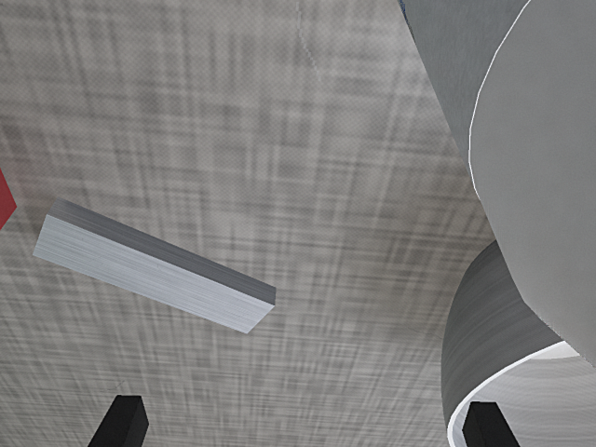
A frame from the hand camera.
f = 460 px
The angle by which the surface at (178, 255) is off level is 90 degrees.
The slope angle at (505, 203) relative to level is 90 degrees.
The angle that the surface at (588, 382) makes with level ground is 68 degrees.
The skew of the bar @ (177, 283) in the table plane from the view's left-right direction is 32 degrees.
